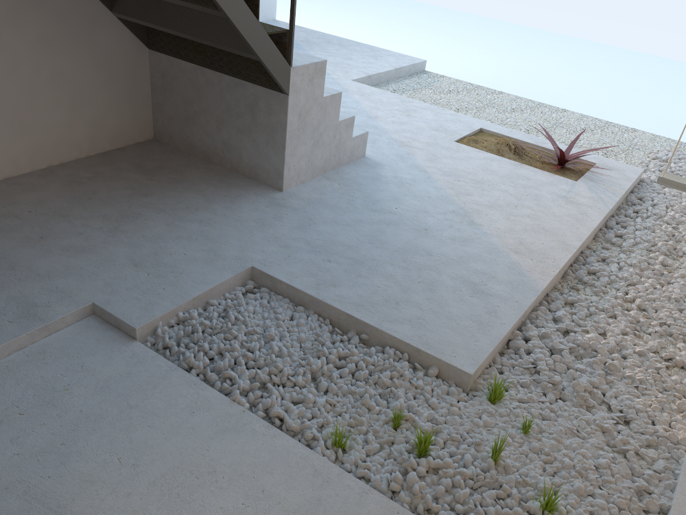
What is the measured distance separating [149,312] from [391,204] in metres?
1.76

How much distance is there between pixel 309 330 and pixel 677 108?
981 cm

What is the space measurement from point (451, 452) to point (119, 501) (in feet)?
3.76

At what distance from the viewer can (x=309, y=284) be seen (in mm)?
2893

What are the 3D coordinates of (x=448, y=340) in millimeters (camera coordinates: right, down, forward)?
(462, 362, 2634)

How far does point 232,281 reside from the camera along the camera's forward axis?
2.89 meters

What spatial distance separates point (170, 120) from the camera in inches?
162

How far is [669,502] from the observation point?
2087 mm

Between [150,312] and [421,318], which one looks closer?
[150,312]

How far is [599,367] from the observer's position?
2.72 metres

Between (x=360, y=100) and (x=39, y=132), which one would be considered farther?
(x=360, y=100)

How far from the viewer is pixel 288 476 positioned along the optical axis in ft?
6.45

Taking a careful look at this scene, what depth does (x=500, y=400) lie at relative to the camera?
2.46 m

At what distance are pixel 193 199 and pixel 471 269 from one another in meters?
1.62

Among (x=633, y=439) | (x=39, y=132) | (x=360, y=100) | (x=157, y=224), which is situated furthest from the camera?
(x=360, y=100)

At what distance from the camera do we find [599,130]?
6.17 m

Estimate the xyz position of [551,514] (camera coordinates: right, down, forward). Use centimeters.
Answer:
(70, 86, 197)

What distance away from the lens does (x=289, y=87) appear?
3454 millimetres

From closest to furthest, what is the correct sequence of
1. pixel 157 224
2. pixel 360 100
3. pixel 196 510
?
1. pixel 196 510
2. pixel 157 224
3. pixel 360 100

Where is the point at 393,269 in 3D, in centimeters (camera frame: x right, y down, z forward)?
(26, 6, 311)

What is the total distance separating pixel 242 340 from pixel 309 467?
728 millimetres

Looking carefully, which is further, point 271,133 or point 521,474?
point 271,133

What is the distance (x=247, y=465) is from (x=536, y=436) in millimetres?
1100
